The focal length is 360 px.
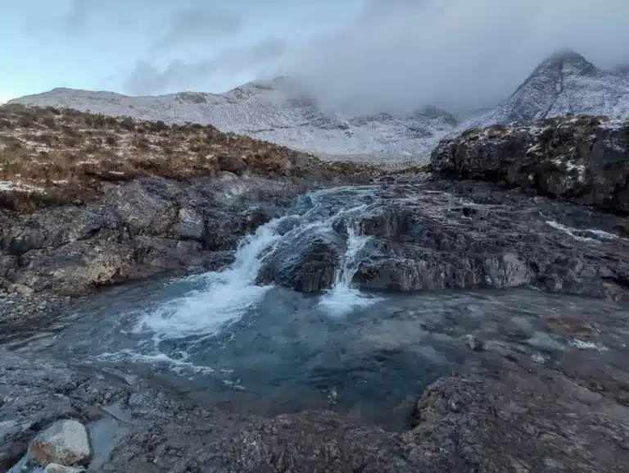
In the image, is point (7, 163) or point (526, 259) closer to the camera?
point (526, 259)

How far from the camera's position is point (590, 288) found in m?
12.9

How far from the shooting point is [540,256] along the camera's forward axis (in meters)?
14.6

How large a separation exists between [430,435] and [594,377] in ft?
15.1

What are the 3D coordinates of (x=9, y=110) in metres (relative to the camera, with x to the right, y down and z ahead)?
(-25.97, -10.74, 31.00)

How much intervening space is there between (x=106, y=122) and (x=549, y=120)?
37.6 meters

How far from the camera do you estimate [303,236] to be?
18422mm

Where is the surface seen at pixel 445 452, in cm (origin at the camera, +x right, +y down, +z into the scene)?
(194, 320, 540)

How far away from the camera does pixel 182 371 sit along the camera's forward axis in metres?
9.05

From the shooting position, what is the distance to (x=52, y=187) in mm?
17578

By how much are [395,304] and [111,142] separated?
2411 centimetres

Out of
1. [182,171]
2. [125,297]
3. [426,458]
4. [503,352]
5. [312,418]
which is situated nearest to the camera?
[426,458]

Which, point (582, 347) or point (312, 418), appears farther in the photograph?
point (582, 347)

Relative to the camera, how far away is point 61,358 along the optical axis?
375 inches

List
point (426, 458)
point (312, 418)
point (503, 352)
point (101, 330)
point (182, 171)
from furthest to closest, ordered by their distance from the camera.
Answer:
point (182, 171), point (101, 330), point (503, 352), point (312, 418), point (426, 458)

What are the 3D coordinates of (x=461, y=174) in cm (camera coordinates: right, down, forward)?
(1277, -541, 3164)

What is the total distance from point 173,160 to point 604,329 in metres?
25.5

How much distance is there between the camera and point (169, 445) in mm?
5723

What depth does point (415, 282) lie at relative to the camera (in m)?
14.2

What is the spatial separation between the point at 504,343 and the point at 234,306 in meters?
8.85

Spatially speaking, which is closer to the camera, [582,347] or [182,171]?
[582,347]

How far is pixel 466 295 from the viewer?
517 inches

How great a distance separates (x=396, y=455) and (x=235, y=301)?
9582 millimetres
